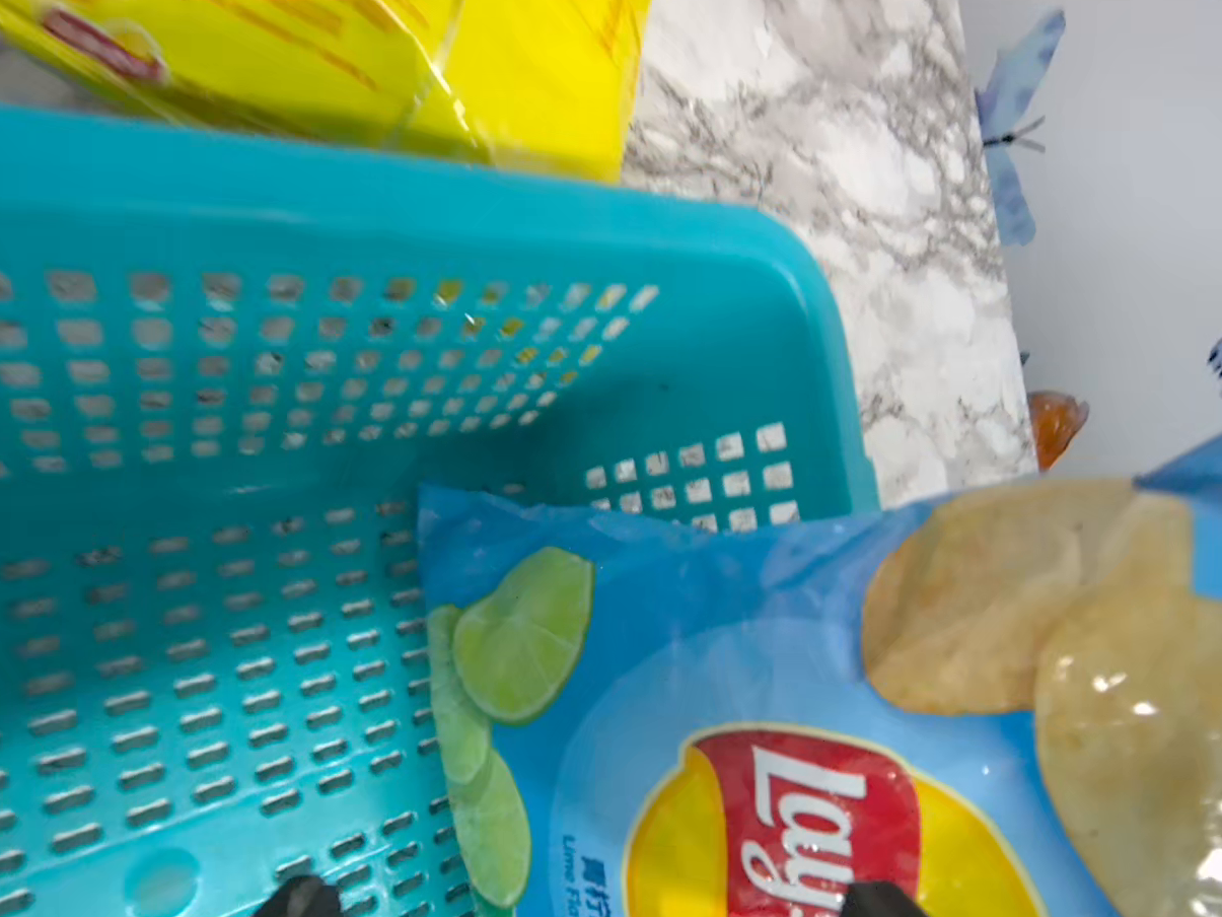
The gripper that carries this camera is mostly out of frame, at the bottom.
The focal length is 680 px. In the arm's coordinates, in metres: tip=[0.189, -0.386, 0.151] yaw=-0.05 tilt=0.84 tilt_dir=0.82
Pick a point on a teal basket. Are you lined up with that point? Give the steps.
Teal basket: at (42, 388)
Spot straight below the gripper: (328, 761)
Offset right in the image: about -0.070 m
Offset up in the image: about 0.079 m
Image right, in the arm's axes = (cos(yaw), sin(yaw)) = (cos(-0.05), sin(-0.05)) = (0.999, -0.050)
Image up, in the arm's axes = (-sin(yaw), cos(yaw)) = (0.050, 0.999)
Move = offset right * image right + offset up * image up = -0.070 * (0.999, -0.050) + 0.079 * (0.050, 0.999) = (-0.066, 0.082) m
New position = tip + move = (0.189, -0.386) + (-0.066, 0.082) = (0.123, -0.304) m
Length of the move = sqrt((-0.066)^2 + 0.082^2) = 0.105 m
Lined up (within 0.02 m)? 0.105 >= 0.02, so no
